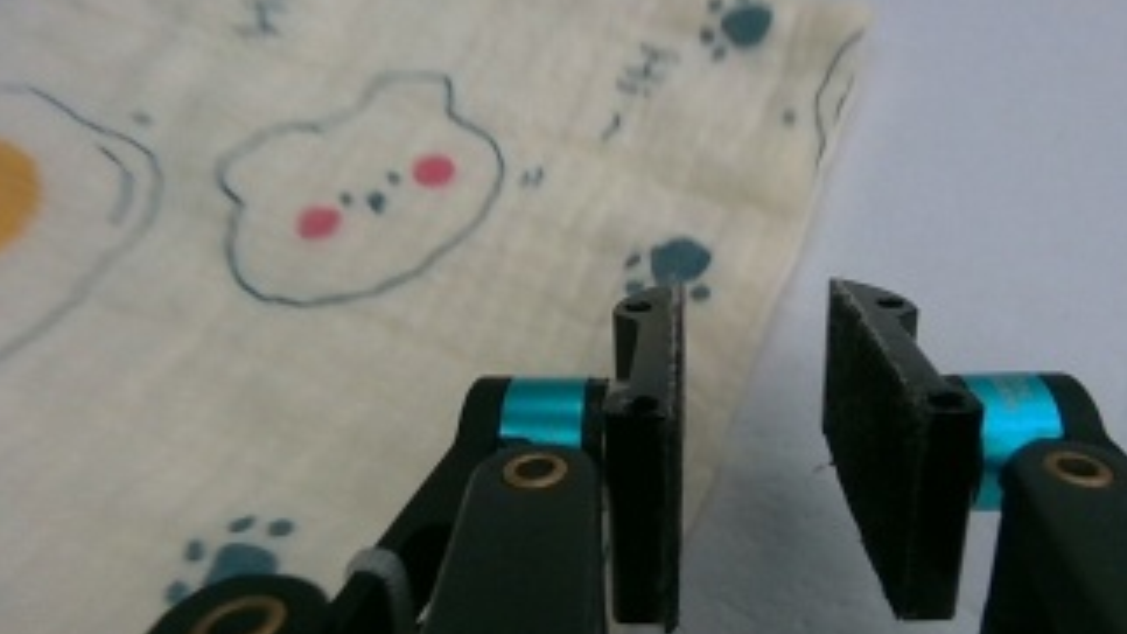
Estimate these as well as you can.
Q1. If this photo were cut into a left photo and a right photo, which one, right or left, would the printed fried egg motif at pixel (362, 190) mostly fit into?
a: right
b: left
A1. b: left

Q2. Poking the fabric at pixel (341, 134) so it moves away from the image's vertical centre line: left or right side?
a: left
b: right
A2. b: right

